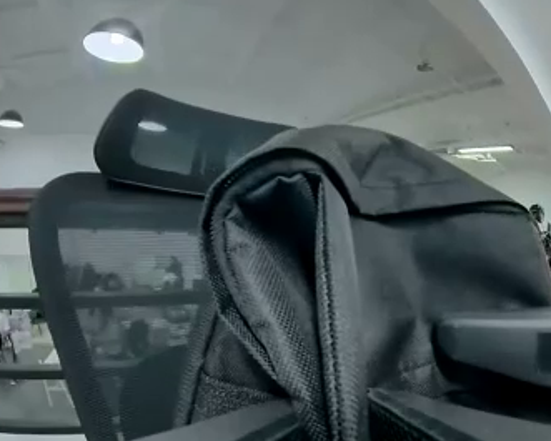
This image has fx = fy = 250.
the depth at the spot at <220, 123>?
Around 45.5 centimetres.

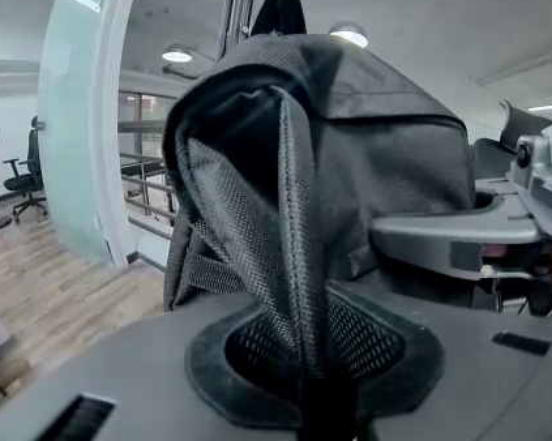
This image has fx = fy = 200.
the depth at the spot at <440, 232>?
Around 7.6 centimetres.

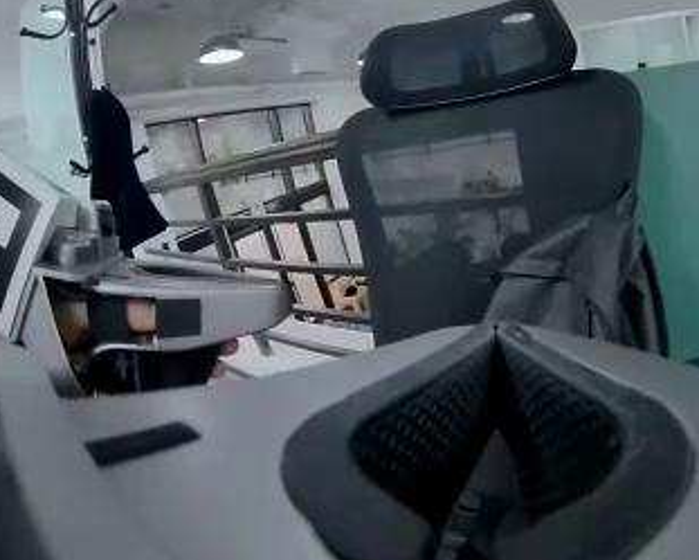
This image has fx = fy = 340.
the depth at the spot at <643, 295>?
Around 24.8 centimetres.

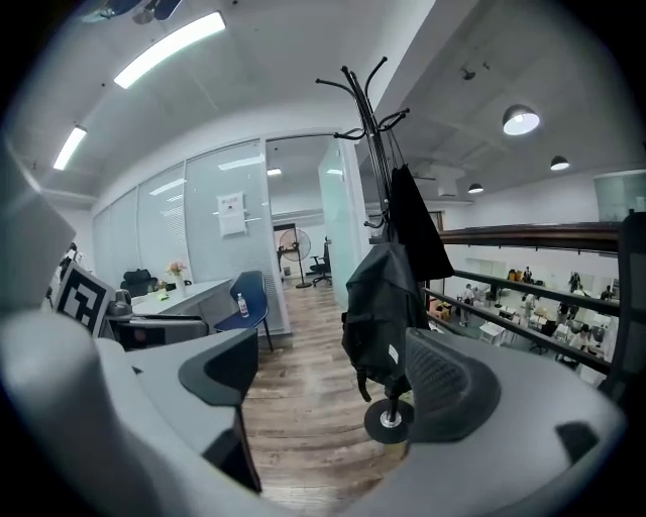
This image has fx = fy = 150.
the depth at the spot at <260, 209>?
Around 152.1 centimetres.

